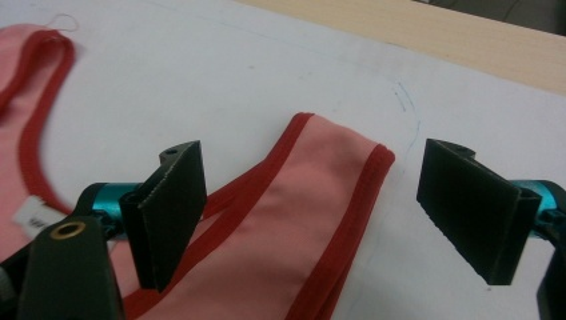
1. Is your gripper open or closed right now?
open
2. The spot at (251, 291) further away than the spot at (38, 216)? Answer in JSON.
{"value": false}
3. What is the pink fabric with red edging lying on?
a white surface
4. Is the camera closer to the spot near (314, 180) than to the spot at (19, 150)? Answer in JSON.
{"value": true}
5. Can you tell how far the spot at (378, 196) is from the camera? Measure in metres. Answer in JSON.
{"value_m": 0.136}
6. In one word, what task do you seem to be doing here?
grasping
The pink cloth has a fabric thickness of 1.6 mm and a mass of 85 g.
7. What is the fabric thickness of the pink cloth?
1.6 mm
